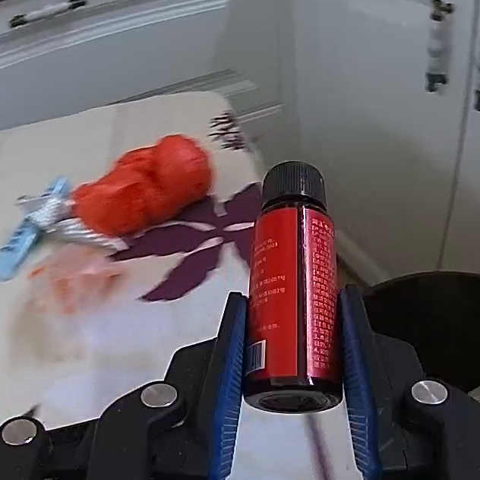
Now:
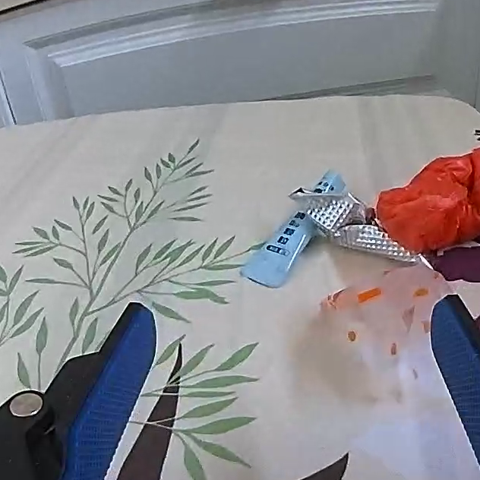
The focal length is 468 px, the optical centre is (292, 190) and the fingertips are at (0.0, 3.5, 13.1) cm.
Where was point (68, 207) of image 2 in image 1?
out of view
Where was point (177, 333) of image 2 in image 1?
out of view
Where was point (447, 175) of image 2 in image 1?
[130, 166]
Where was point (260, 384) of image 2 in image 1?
out of view
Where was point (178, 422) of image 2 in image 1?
out of view
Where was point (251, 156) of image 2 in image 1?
[15, 174]
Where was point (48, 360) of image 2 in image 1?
out of view
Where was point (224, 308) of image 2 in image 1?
out of view
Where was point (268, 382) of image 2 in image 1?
out of view
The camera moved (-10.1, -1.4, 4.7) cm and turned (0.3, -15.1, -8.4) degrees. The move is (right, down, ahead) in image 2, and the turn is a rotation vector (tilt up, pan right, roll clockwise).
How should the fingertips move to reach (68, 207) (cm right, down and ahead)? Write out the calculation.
Same point in image 1: out of view, so can't triangulate
Depth by eye ≈ 30.6 cm
Right of the camera ≈ -15.9 cm
Down from the camera ≈ 1.2 cm
From the fingertips = (right, down, depth) − fingertips = (-15.9, 1.2, 30.6) − (0.0, 3.5, 13.1) = (-15.9, -2.3, 17.5) cm
Between the fingers? no
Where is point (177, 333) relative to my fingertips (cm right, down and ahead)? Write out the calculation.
Same point in image 1: out of view, so can't triangulate
Depth by eye ≈ 20.9 cm
Right of the camera ≈ -5.4 cm
Down from the camera ≈ 6.7 cm
From the fingertips = (right, down, depth) − fingertips = (-5.4, 6.7, 20.9) − (0.0, 3.5, 13.1) = (-5.4, 3.2, 7.8) cm
Between the fingers? no
